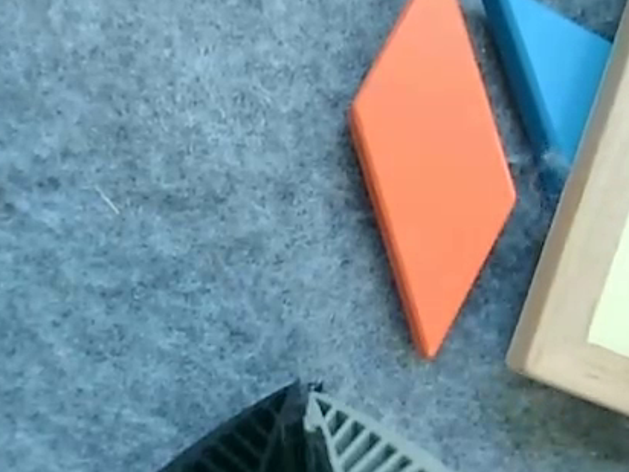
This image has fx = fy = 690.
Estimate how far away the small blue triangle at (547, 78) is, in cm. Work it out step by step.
Physical span: about 1.9 cm
Endpoints: (513, 91), (608, 57)
Span in pixels = sqrt((608 - 513)^2 + (91 - 57)^2) = 101 px
Distance = focal length * physical span / span in pixels = 690 * 1.9 / 101 = 13.0 cm
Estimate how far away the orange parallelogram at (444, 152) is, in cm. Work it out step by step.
Physical span: about 2.6 cm
Endpoints: (365, 176), (499, 136)
Span in pixels = sqrt((499 - 365)^2 + (176 - 136)^2) = 140 px
Distance = focal length * physical span / span in pixels = 690 * 2.6 / 140 = 12.8 cm
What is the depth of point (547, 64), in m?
0.130
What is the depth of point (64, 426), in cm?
12.6
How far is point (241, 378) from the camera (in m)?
0.130
